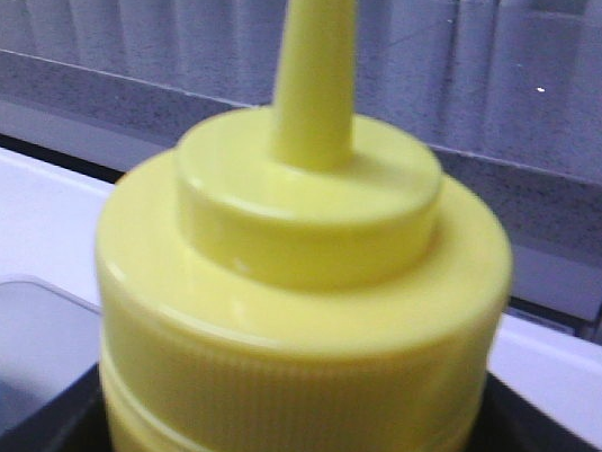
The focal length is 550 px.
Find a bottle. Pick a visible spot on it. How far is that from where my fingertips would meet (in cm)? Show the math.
Where the fingertips would meet: pixel (296, 386), depth ≈ 11.7 cm
Bottle: pixel (304, 283), depth ≈ 6.8 cm
Ahead = object depth - fingertip depth = 6.8 - 11.7 = -4.9 cm
Right of the fingertips ≈ 0.0 cm
Down from the fingertips ≈ -2.6 cm
Straight-line distance = √(ahead² + right² + down²) = √((-4.9)² + 0.0² + (-2.6)²) = 5.5 cm
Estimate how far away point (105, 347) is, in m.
0.08
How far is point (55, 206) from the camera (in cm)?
43.5
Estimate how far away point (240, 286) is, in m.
0.07
